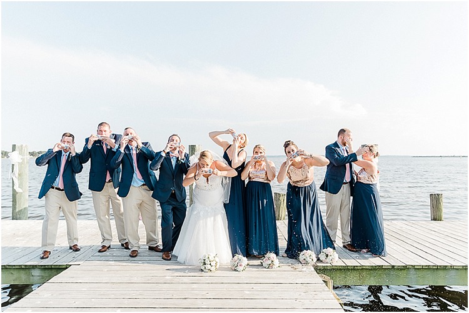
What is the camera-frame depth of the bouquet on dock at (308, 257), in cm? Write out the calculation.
Edge pixels: (298, 258), (317, 258)
Real size parallel to the image plane: about 27.2 cm
Size in pixels = 317 - 298 = 19 px
Focal length: about 340 px
Distance = focal length * real size / size in pixels = 340 * 27.2 / 19 = 486.7 cm
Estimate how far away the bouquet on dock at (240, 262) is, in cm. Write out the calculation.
Edge pixels: (230, 263), (248, 263)
Real size parallel to the image plane: about 24.1 cm
Size in pixels = 248 - 230 = 18 px
Distance = focal length * real size / size in pixels = 340 * 24.1 / 18 = 455.2 cm
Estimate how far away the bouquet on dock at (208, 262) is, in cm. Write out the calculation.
Edge pixels: (199, 262), (219, 263)
Real size parallel to the image plane: about 27.2 cm
Size in pixels = sqrt((219 - 199)^2 + (263 - 262)^2) = 20 px
Distance = focal length * real size / size in pixels = 340 * 27.2 / 20 = 462.4 cm
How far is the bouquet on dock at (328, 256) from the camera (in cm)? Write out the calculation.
Edge pixels: (318, 255), (338, 255)
Real size parallel to the image plane: about 29.6 cm
Size in pixels = 338 - 318 = 20 px
Distance = focal length * real size / size in pixels = 340 * 29.6 / 20 = 503.2 cm
